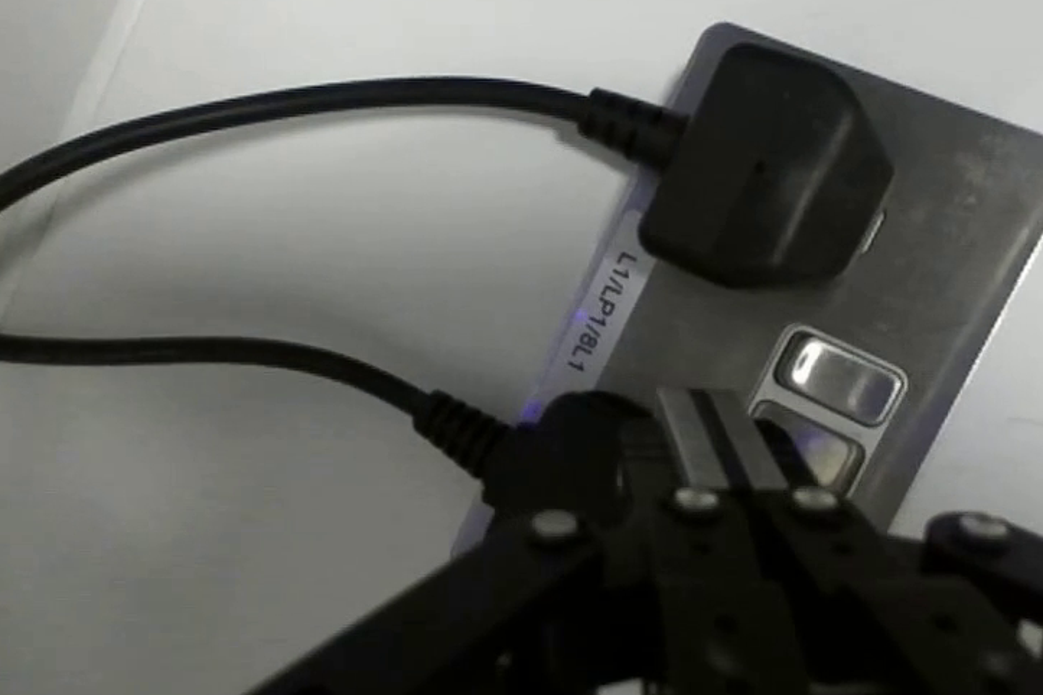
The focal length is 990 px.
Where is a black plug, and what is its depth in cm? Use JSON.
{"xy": [776, 162], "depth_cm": 20.0}
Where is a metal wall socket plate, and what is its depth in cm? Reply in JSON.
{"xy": [987, 172], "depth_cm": 21.0}
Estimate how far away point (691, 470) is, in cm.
13.6
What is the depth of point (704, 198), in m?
0.206
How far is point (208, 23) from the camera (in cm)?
28.1
